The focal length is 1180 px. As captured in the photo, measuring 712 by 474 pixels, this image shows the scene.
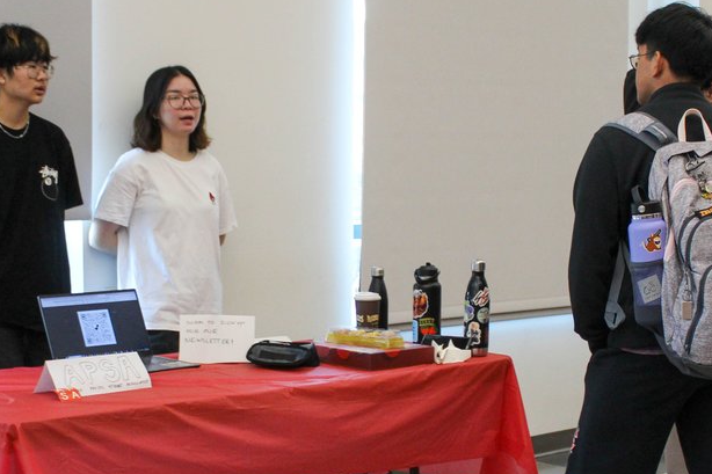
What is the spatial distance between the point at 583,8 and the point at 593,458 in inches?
116

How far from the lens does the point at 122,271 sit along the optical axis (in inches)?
140

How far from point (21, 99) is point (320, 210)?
50.6 inches

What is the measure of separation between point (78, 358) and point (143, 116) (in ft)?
3.89

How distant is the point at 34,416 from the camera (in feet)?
7.47

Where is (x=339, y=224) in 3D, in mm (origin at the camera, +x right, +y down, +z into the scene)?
(-60, -45, 4186)

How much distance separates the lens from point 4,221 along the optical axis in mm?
3113

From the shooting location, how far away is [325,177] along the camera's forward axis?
4.13 metres

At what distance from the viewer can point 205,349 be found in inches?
116

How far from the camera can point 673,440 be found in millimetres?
3119

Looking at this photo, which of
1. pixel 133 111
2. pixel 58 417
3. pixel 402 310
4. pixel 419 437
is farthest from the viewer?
pixel 402 310

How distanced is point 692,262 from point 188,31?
2027 mm

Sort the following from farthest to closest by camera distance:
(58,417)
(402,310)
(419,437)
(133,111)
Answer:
(402,310) > (133,111) > (419,437) > (58,417)

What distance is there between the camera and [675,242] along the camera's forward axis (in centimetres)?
227

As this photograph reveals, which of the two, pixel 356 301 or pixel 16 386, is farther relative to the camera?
pixel 356 301

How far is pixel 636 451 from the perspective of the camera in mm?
2426

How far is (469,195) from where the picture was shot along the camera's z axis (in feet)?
15.0

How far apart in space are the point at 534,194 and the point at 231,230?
154 cm

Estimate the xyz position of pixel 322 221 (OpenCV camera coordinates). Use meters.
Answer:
(-0.12, -0.05, 4.14)

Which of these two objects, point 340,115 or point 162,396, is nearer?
point 162,396

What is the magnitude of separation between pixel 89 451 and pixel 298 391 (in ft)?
1.75

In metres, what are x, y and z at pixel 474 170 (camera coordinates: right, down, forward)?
(0.46, -0.26, 4.60)

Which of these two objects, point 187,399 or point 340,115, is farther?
point 340,115
